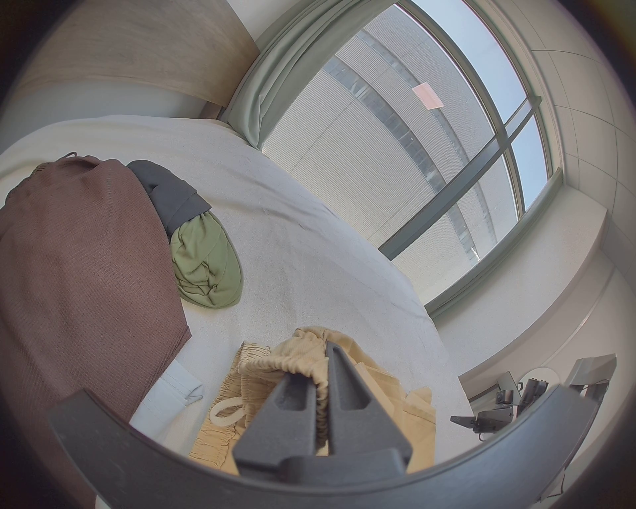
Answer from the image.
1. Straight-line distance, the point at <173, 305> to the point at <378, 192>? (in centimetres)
138 cm
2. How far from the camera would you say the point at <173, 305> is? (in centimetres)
14 cm
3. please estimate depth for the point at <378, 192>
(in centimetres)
125 cm
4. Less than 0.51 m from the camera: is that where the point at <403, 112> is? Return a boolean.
false
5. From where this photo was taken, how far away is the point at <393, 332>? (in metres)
0.50 m
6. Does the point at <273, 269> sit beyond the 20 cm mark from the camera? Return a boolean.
true
